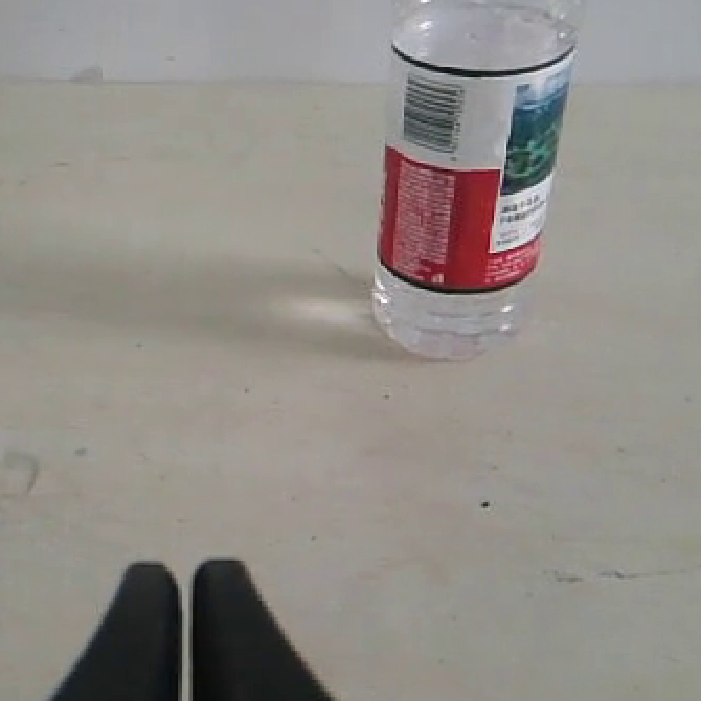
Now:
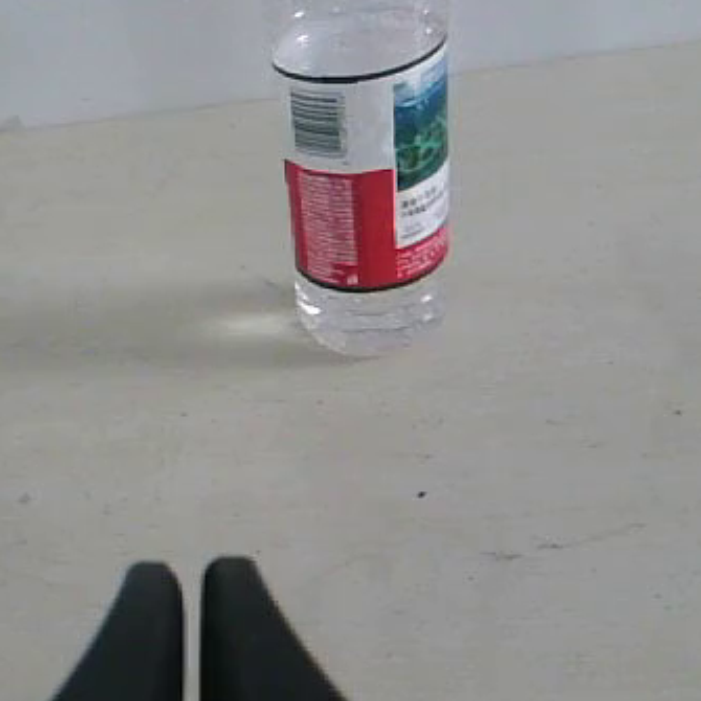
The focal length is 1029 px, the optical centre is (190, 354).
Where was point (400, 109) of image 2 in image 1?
[519, 111]
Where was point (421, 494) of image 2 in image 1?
[485, 505]
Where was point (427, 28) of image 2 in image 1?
[560, 32]
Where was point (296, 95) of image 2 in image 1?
[413, 82]
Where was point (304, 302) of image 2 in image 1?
[381, 294]
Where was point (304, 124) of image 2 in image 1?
[416, 113]
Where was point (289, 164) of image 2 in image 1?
[392, 152]
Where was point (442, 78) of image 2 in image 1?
[564, 86]
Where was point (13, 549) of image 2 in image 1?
[67, 500]
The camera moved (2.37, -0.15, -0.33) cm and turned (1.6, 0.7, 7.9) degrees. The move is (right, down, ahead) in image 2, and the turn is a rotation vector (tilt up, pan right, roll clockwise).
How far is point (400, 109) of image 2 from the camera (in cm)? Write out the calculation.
Match in image 1: (519, 111)
Lens distortion: small
Corrected for the turn = (519, 111) rotated by (-1.6, -0.7, -7.9) degrees = (469, 100)
Disparity in x = 469 - 400 = 69 px
Pixels from centre = 469 - 190 = 279 px
Depth = (focal length · move right - pixels from centre · move ahead) / disparity = (1029 · 2.37 - 279 · (-0.33)) / 69 = (2438.73 - (-92.07)) / 69 = 2530.8 / 69 = 36.7 cm
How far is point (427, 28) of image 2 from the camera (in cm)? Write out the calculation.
Match in image 1: (560, 32)
Lens distortion: small
Corrected for the turn = (560, 32) rotated by (-1.6, -0.7, -7.9) degrees = (498, 18)
Disparity in x = 498 - 427 = 71 px
Pixels from centre = 498 - 190 = 308 px
Depth = (focal length · move right - pixels from centre · move ahead) / disparity = (1029 · 2.37 - 308 · (-0.33)) / 71 = (2438.73 - (-101.64)) / 71 = 2540.37 / 71 = 35.8 cm
